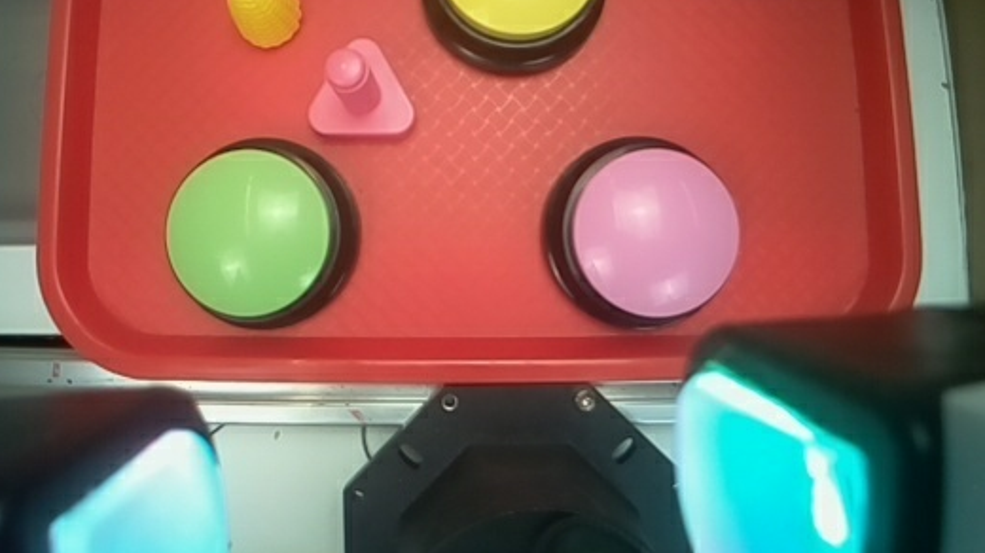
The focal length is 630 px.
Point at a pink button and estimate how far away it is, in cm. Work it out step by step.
Location: (654, 214)
Endpoints: (655, 148), (655, 319)
Apparent span = 319 − 148 = 171 px
Physical span ≈ 7.1 cm
Distance from the camera = focal length × physical span ÷ apparent span = 630 × 7.1 ÷ 171 = 26.2 cm
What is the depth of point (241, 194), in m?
0.259
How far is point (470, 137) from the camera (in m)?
0.295
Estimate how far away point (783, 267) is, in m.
0.290
